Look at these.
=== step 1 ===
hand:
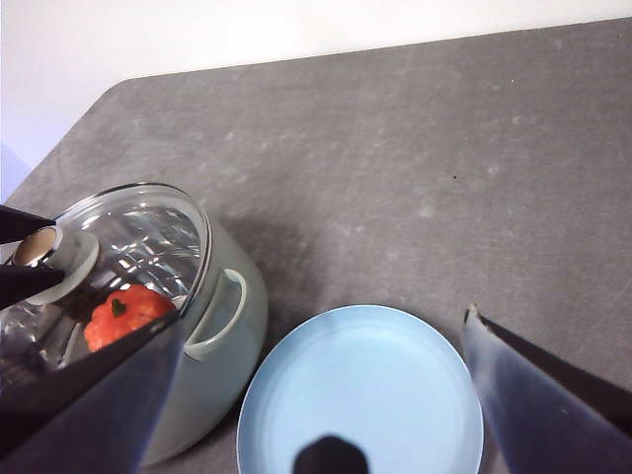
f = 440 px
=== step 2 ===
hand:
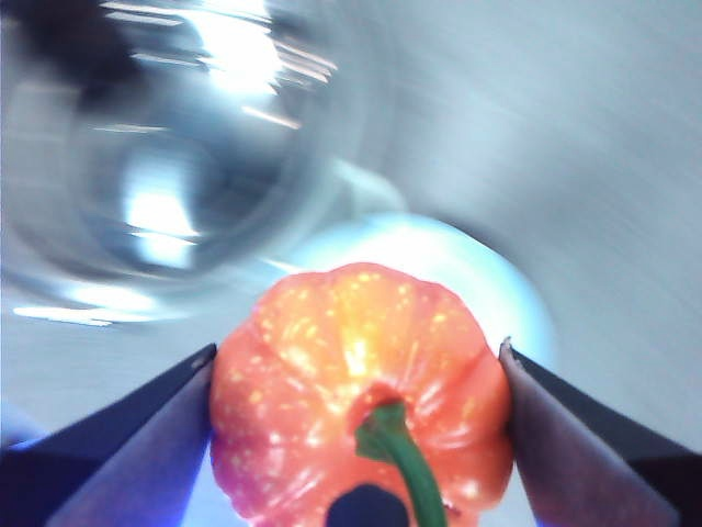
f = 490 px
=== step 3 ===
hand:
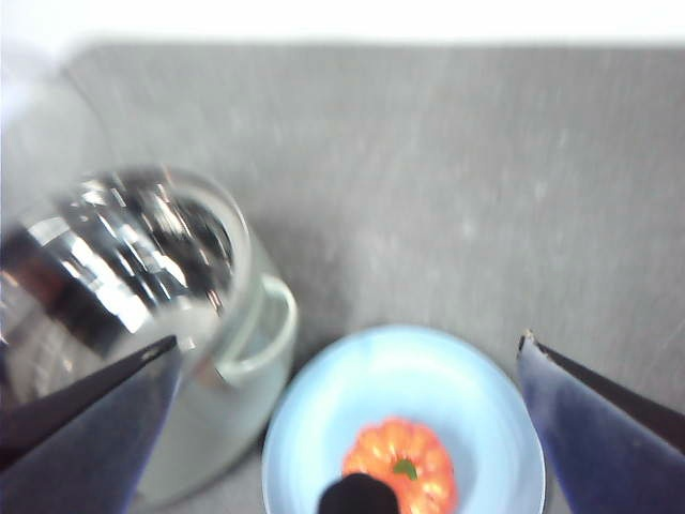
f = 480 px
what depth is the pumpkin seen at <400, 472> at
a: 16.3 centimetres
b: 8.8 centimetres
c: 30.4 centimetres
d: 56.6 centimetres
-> c
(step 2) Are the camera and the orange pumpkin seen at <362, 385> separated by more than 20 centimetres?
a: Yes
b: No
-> b
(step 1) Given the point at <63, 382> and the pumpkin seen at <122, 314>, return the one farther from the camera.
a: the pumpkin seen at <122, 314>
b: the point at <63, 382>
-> a
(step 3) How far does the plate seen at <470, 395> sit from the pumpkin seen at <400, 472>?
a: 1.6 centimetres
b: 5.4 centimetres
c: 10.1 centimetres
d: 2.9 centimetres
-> c
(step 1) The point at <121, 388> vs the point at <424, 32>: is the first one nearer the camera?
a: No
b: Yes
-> b
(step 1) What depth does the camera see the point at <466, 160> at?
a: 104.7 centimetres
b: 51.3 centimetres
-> b
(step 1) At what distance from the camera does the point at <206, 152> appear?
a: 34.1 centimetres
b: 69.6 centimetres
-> b
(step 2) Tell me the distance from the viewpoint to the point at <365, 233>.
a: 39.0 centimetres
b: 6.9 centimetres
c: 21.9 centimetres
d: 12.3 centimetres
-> a
